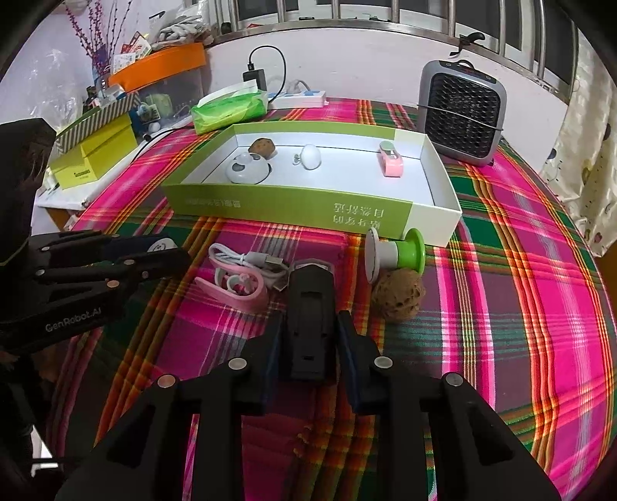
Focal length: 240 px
pixel <255, 100> z-depth (millimetres) ... 342
green-and-white spool position in the image ... <397, 253>
grey fan heater in frame ... Yes.
pixel <318, 140> z distance from camera (millimetres) ... 260
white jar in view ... No.
walnut position in the image ... <399, 295>
